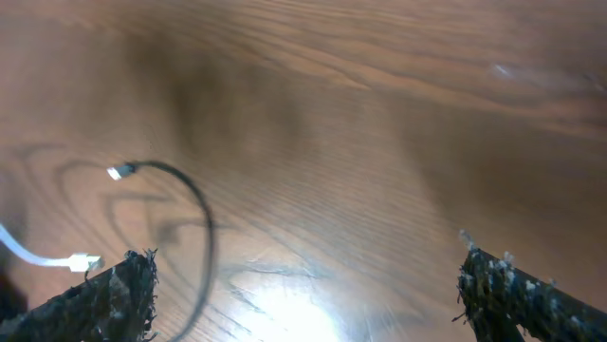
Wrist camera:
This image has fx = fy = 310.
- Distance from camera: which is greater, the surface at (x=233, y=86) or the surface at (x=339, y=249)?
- The surface at (x=233, y=86).
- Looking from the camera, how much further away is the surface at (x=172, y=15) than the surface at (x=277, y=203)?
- 123 millimeters.
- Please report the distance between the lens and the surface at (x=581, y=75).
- 251 millimeters.
